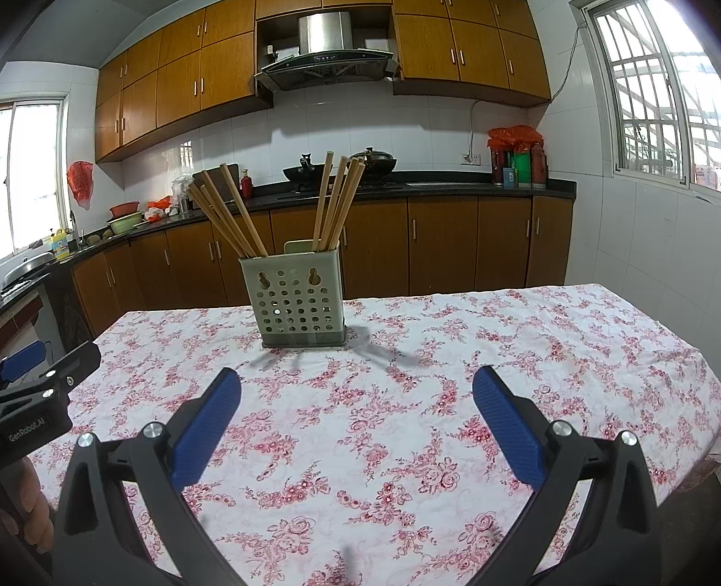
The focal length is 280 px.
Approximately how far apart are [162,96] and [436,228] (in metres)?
2.137

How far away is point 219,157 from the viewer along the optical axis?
5.982 ft

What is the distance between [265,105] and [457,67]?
4.423 ft

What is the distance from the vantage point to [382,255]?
1.572 meters

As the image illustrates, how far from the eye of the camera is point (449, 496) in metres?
0.181

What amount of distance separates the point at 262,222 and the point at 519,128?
196.3 centimetres

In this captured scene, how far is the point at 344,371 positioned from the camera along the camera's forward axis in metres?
0.351

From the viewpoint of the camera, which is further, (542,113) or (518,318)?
(542,113)

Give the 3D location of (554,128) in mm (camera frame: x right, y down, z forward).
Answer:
(1400, -1181, 1407)

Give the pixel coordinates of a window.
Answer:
(653, 94)

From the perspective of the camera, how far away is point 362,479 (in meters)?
0.207

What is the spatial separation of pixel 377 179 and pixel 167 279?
5.103 feet

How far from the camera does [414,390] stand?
1.011 feet

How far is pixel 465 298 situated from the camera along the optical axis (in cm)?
52.6

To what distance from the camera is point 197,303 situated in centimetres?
167.1

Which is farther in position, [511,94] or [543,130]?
[543,130]

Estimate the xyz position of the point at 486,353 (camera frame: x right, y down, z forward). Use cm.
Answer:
(17.7, 8.5, 36.1)
